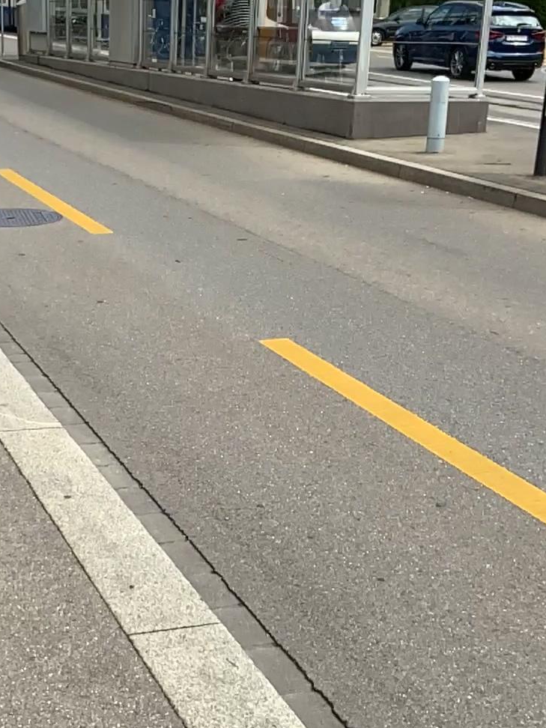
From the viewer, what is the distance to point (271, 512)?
12.4 ft

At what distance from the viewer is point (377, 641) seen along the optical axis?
3013 mm

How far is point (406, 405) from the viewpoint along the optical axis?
15.8 ft

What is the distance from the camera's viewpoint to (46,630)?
9.03ft

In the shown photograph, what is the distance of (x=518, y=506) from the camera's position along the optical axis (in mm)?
3869

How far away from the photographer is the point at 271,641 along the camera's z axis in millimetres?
2997

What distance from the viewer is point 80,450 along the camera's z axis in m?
4.06
